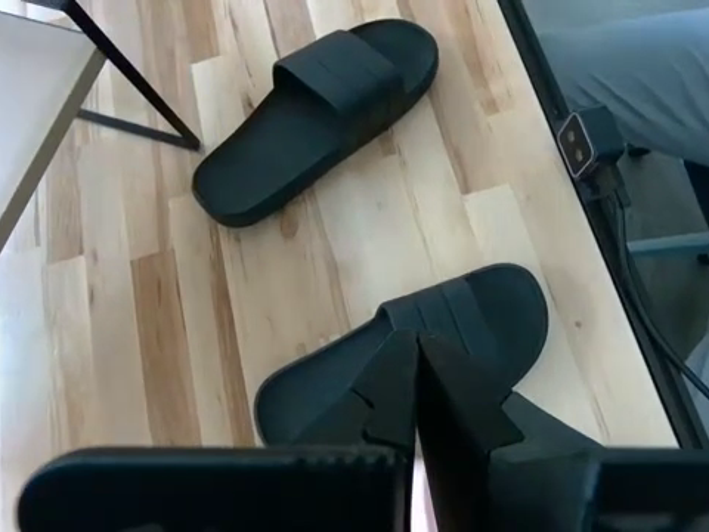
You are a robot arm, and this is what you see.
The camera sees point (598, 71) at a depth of 60.9 cm.
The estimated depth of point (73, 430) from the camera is 42.0 cm.
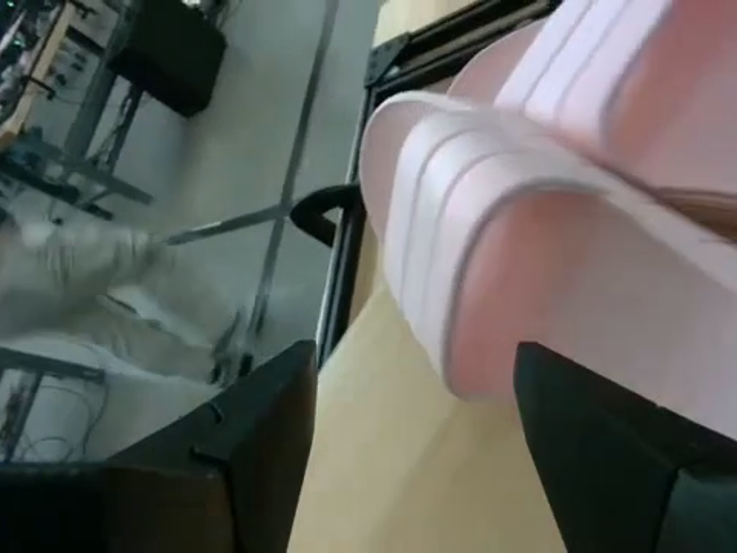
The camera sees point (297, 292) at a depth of 203.6 cm.
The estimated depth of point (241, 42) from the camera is 334.9 cm.
